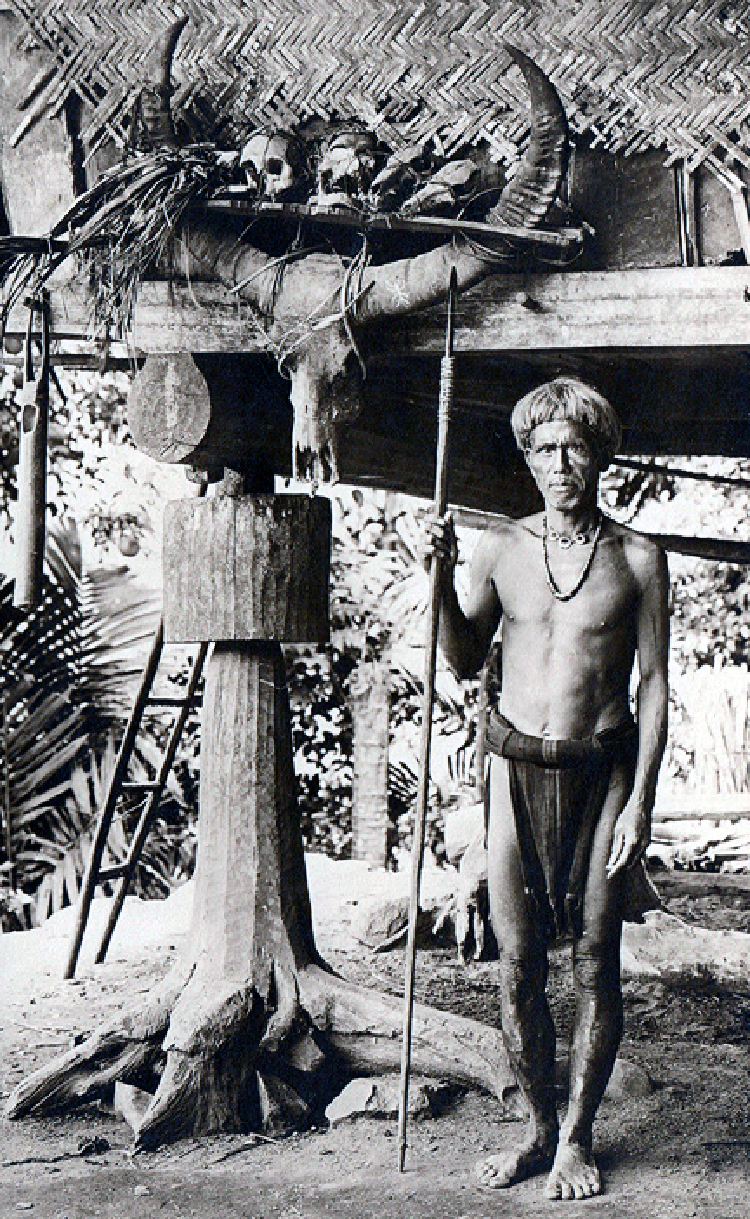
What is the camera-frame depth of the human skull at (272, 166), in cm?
394.3
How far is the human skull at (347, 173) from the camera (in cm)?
393.6
